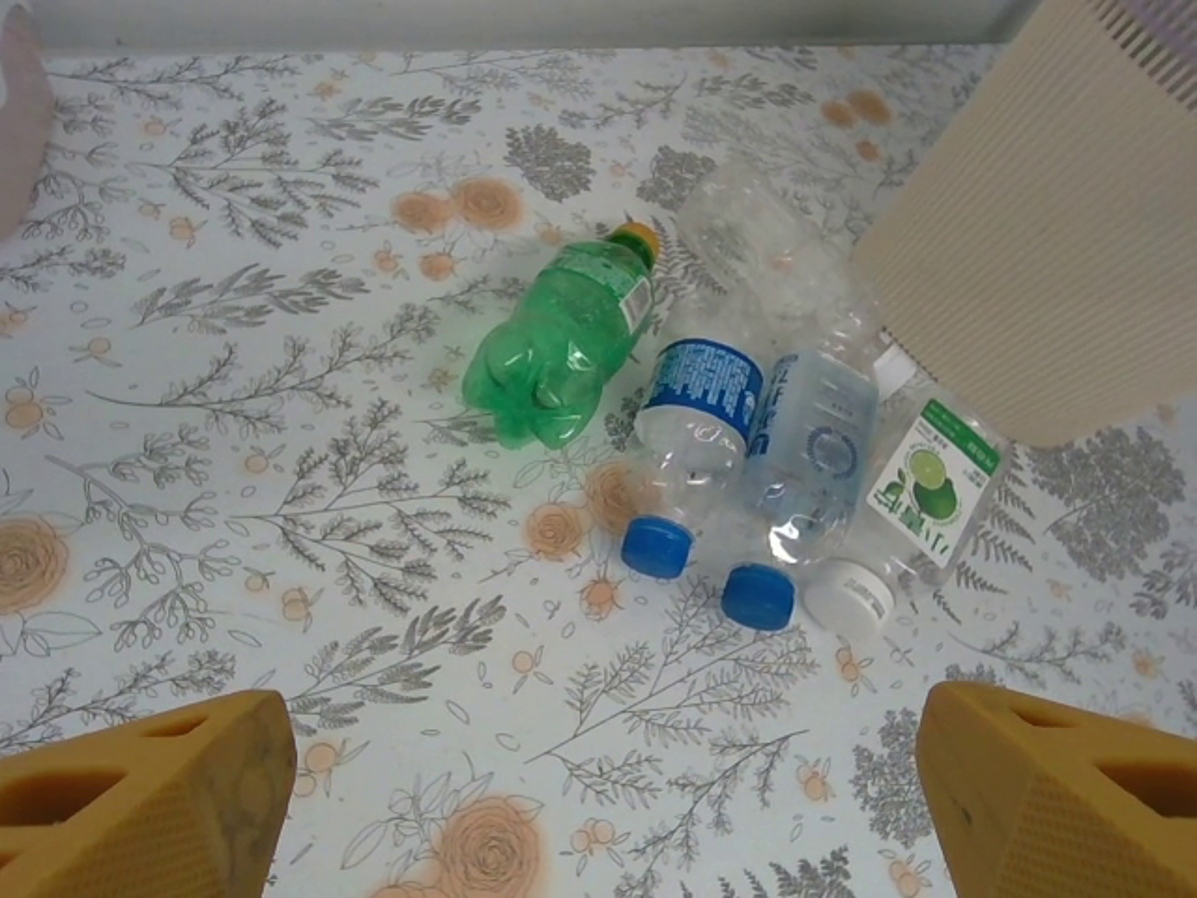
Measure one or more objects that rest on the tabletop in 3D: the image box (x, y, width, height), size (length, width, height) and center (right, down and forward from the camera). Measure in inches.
1. green plastic bottle: [464, 223, 194, 226]; [6.1, 2.2, 2.6]; [-0.3, -2.5, 14.8] in
2. clear plastic bottle: [621, 292, 146, 286]; [6.0, 2.0, 2.3]; [1.7, -0.3, 14.6] in
3. clear plastic bottle: [722, 247, 157, 383]; [10.4, 2.4, 2.2]; [4.5, -0.9, 16.0] in

